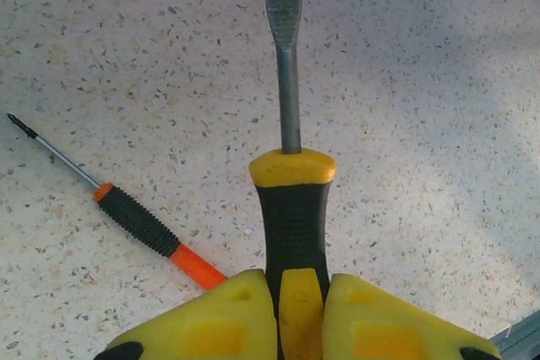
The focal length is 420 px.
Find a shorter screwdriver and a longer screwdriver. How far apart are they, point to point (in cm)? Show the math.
Shorter screwdriver: pixel (124, 209), depth ~ 19.7 cm
Longer screwdriver: pixel (292, 177), depth ~ 8.0 cm
Offset across the image ~ 8.3 cm
Depth offset = 19.7 - 8.0 = 11.7 cm
Straight-line distance = sqrt(offset across the image**2 + depth offset**2) = sqrt(8.3**2 + 11.7**2) = 14.3 cm
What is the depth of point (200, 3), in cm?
23.3
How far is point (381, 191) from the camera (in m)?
0.276
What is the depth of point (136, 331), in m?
0.066
